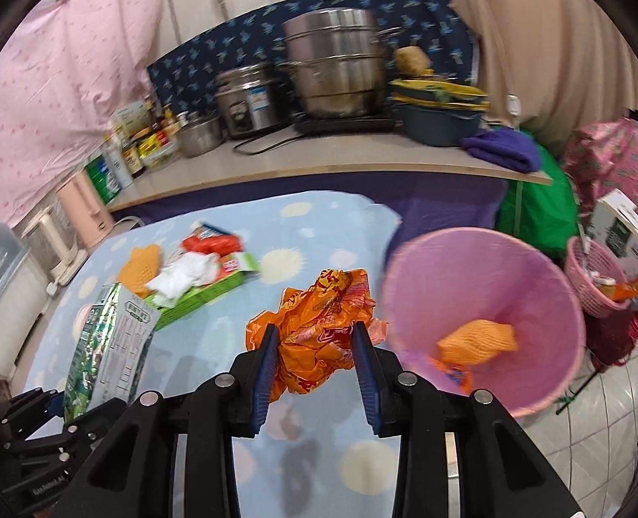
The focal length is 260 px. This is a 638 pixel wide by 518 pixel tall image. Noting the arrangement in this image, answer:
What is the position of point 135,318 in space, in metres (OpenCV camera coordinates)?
(-0.131, 0.042, 0.147)

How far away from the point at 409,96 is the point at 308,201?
1.113 ft

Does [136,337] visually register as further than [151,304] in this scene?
No

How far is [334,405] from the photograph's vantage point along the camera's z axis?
0.663 feet

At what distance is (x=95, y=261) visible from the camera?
1.513ft

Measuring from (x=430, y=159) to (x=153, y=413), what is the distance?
1.817ft

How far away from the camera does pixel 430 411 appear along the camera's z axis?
0.059 m

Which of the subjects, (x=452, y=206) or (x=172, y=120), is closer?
(x=452, y=206)

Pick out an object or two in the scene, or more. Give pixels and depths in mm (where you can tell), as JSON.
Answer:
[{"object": "pink bin", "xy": [519, 305], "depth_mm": 289}, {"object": "smaller pink basket", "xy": [590, 283]}, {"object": "orange foam net", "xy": [479, 340]}, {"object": "crumpled orange wrapper", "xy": [319, 321], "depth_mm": 116}]

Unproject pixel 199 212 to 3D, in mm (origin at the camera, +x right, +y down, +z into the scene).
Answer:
(-252, -99, 499)

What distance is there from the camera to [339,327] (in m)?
0.113

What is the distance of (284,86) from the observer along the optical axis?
29.31 inches

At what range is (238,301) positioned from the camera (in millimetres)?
304

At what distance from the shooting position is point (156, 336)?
0.276m

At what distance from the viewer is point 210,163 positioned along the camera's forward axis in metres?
0.684

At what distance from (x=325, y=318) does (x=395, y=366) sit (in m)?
0.041

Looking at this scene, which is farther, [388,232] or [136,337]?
[388,232]

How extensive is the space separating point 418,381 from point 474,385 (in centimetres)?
34.9
